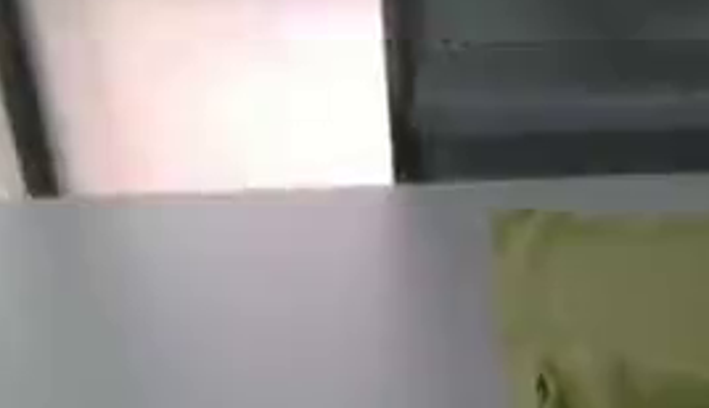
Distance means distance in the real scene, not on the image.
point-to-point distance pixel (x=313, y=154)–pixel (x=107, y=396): 1.40 m
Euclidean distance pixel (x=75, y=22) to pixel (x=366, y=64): 0.51 m
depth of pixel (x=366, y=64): 1.64 m
